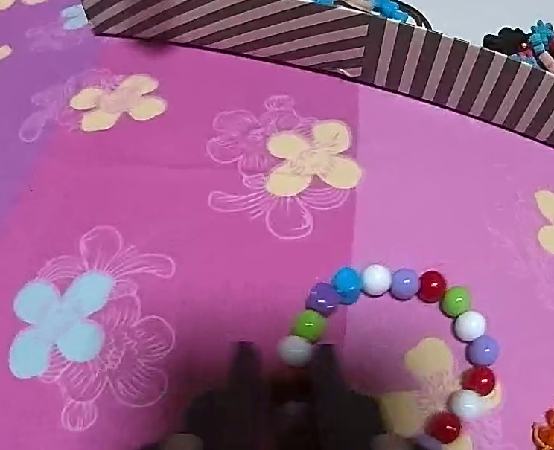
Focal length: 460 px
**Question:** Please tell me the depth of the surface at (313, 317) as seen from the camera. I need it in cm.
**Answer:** 13.3

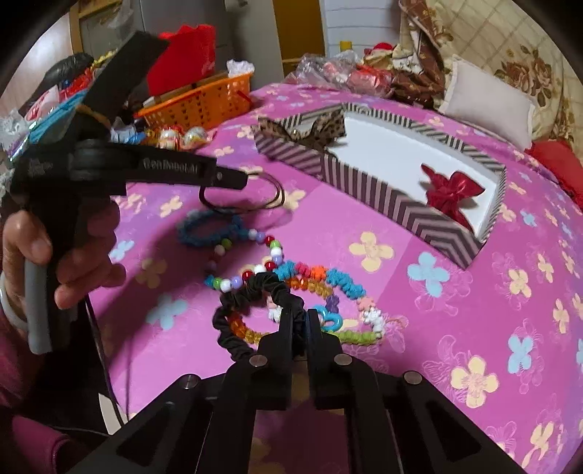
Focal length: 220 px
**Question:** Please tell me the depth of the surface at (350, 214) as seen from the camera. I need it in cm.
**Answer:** 21.2

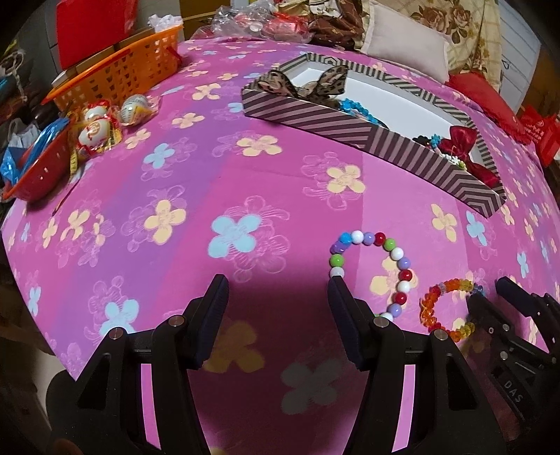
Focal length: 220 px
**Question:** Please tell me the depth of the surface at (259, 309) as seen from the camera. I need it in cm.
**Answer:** 12.7

